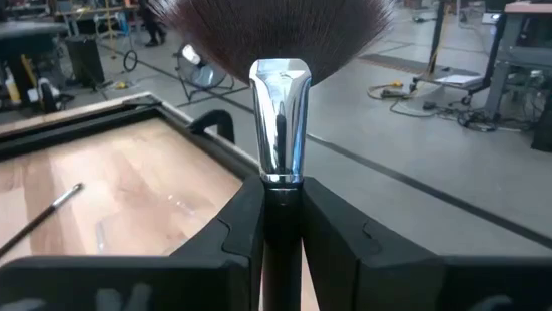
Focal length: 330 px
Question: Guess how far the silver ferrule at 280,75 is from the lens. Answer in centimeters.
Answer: 9.5 centimetres

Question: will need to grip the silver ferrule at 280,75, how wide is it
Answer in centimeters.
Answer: 1.4 centimetres

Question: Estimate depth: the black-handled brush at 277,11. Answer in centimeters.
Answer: 9.4 centimetres

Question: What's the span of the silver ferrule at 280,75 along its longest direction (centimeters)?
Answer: 3.6 centimetres

